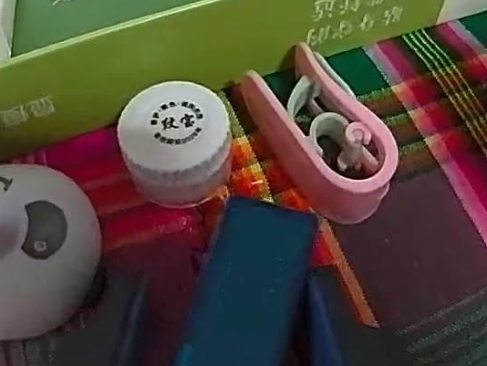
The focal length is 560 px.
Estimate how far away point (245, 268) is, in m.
0.115
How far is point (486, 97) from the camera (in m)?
0.156
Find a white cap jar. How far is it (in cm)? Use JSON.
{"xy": [173, 140], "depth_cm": 12.8}
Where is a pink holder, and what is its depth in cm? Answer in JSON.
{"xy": [316, 140], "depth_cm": 14.0}
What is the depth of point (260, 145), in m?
0.148
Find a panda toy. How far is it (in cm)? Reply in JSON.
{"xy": [5, 249], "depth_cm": 11.2}
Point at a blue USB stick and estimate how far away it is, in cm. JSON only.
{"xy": [238, 322], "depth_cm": 10.9}
